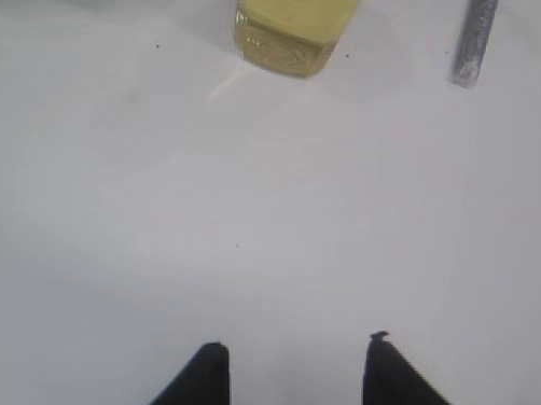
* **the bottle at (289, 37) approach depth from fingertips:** 21 centimeters
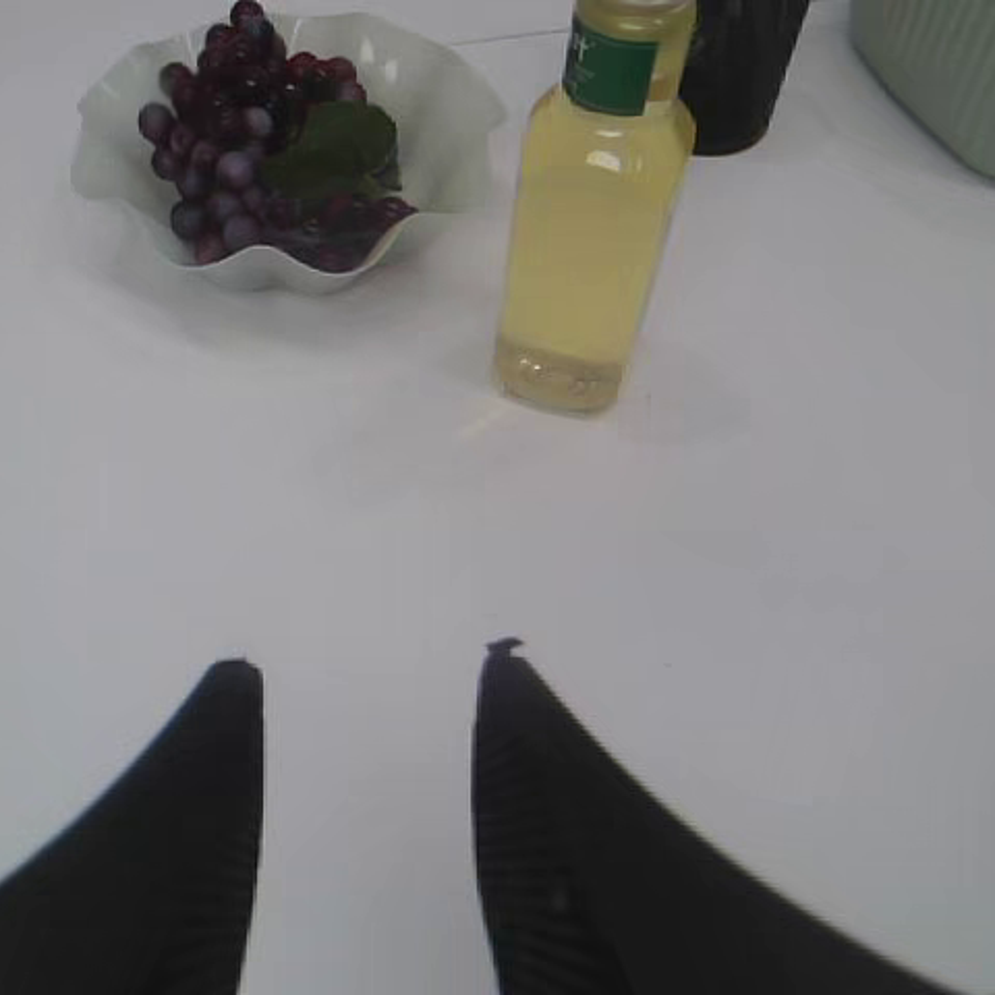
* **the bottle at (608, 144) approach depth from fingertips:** 27 centimeters
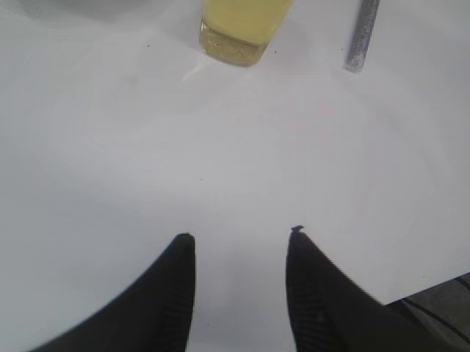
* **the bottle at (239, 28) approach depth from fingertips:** 19 centimeters
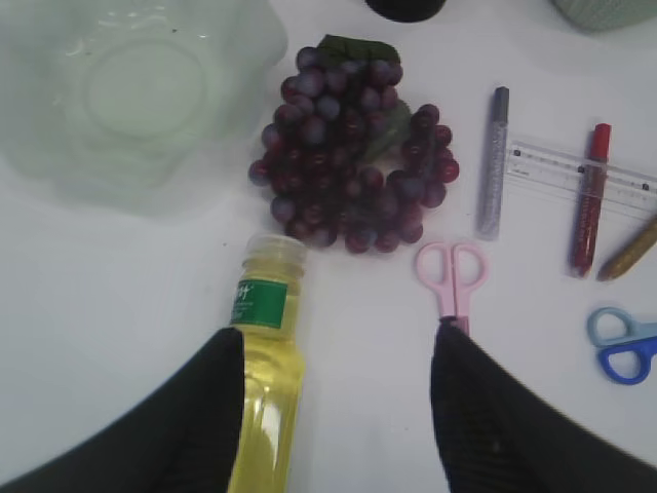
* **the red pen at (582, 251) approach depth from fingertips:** 24 centimeters
